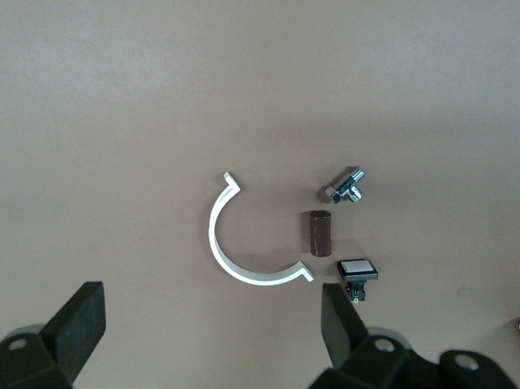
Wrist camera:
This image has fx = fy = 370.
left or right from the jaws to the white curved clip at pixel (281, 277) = right
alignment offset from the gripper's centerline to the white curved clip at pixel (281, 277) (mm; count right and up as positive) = (75, -135)
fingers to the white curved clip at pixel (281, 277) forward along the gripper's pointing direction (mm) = 364
